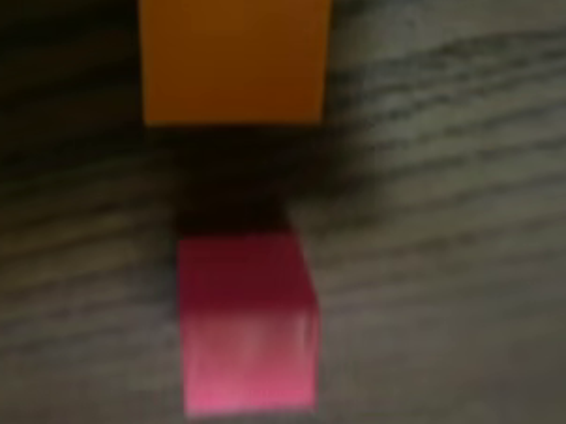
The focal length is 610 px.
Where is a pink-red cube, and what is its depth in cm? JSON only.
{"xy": [244, 323], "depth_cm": 11.0}
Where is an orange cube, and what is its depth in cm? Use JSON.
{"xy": [233, 14], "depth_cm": 8.0}
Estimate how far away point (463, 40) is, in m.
0.110
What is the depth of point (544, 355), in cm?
15.6
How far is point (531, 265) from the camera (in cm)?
13.9
